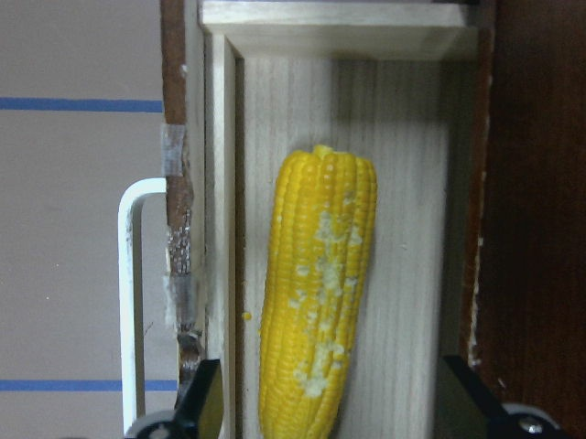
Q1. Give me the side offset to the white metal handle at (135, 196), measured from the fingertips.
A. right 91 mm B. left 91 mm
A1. B.

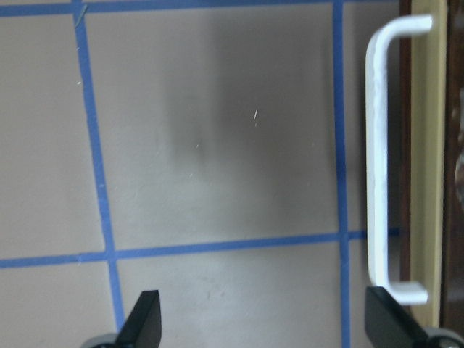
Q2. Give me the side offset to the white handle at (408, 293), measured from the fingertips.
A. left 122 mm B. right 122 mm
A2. B.

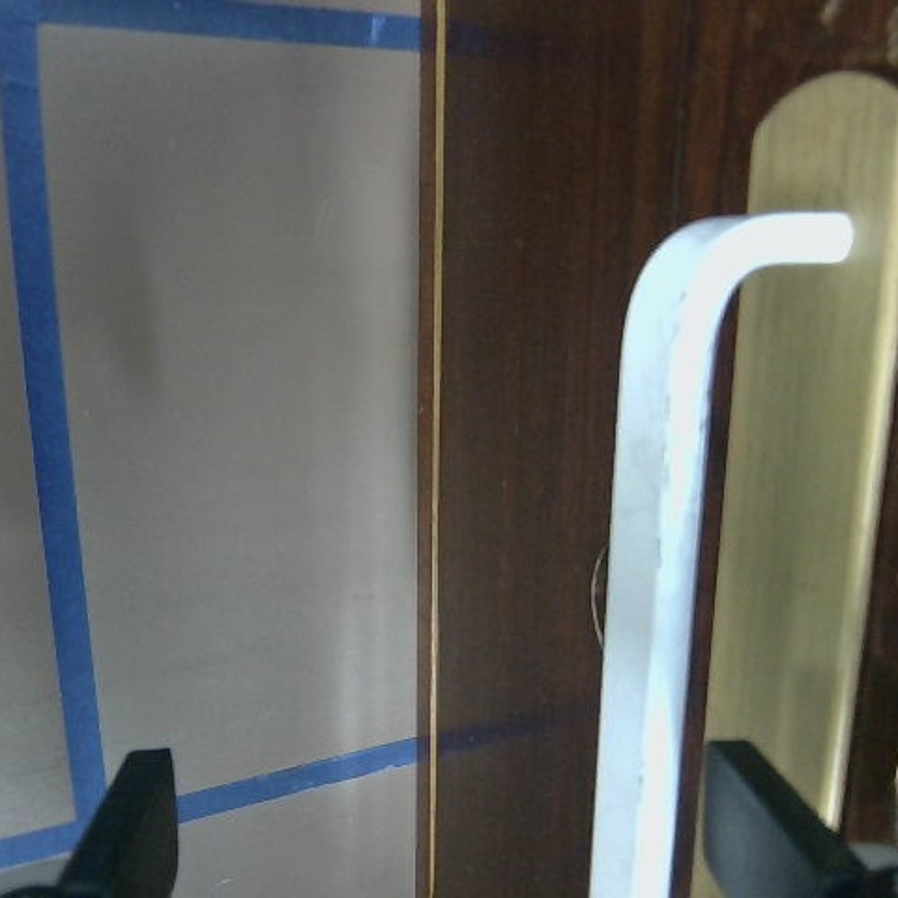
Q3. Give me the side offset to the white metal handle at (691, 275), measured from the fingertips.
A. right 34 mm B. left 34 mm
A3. A.

